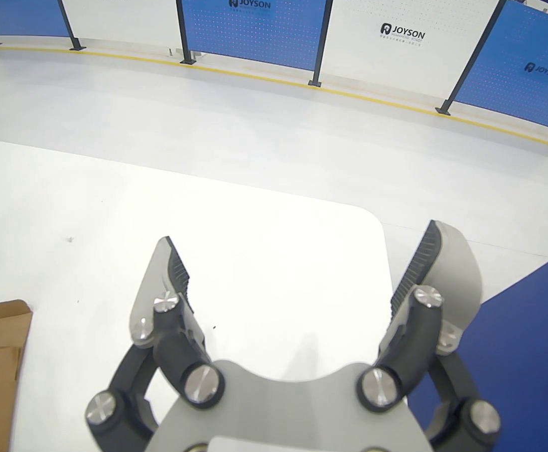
Question: Looking at this photo, is the spot at pixel <507, 55> or the spot at pixel <48, 326> farther from where the picture was taken?
Answer: the spot at pixel <507, 55>

Question: Looking at this photo, is the spot at pixel <375, 199> or the spot at pixel <119, 48> farther from where the picture was taken?
Answer: the spot at pixel <119, 48>

Question: Looking at this photo, is the spot at pixel <331, 89> or the spot at pixel <270, 363> farther from where the picture was taken?
Answer: the spot at pixel <331, 89>

Question: What's the camera depth reading for the spot at pixel <337, 53> in metres? A rough figure will do.
Answer: 2.4 meters

Question: Estimate, in the real 3D scene, the distance from the spot at pixel <375, 199> to the spot at pixel <337, 53>. I need it in metres. A rough figure will do.
Answer: 1.9 meters

Question: Kindly provide the distance between the spot at pixel <331, 89> and the spot at pixel <507, 55>. I need it in metres. A rough figure will do.
Answer: 1.7 meters

Question: How far do you reckon the spot at pixel <48, 326> is from the spot at pixel <270, 363> in metres? A rough figure will do.
Answer: 0.3 meters

